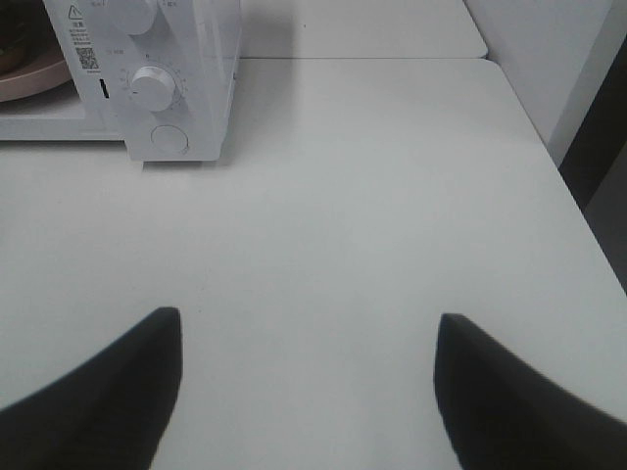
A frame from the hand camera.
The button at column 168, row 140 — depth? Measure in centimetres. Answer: 49.4 centimetres
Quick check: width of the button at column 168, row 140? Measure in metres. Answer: 0.036 metres
